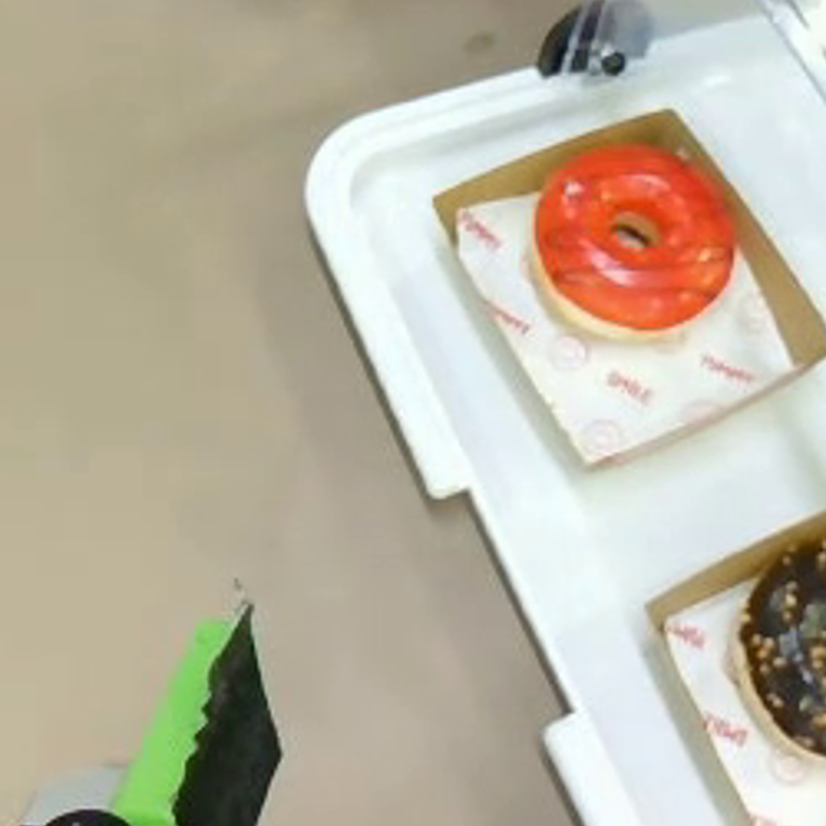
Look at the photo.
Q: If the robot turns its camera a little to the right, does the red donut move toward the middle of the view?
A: yes
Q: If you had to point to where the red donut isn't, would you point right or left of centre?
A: left
